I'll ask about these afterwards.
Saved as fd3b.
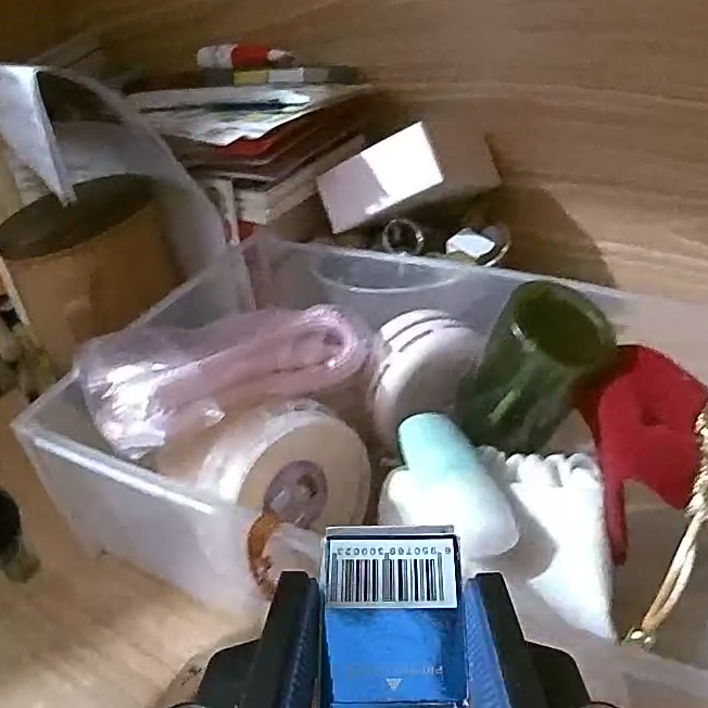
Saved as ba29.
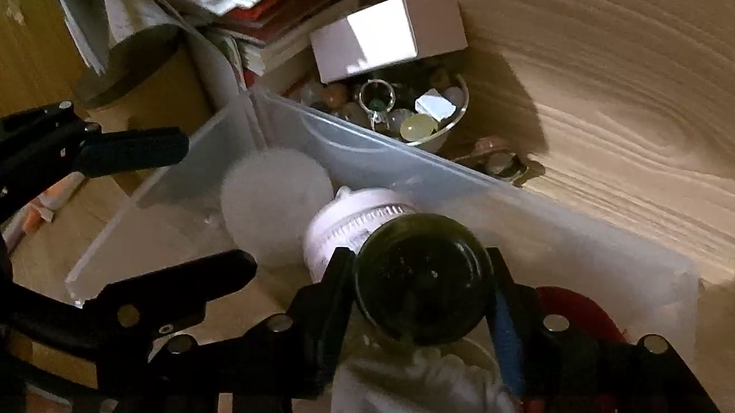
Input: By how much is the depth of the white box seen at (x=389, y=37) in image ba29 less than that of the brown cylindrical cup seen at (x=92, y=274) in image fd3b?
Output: 0.13 metres.
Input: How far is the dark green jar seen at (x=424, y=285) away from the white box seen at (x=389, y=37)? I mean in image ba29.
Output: Approximately 0.13 metres.
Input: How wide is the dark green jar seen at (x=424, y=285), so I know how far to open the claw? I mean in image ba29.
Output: Approximately 0.04 metres.
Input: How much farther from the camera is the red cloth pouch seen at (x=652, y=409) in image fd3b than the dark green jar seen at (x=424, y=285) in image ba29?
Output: 0.10 metres.
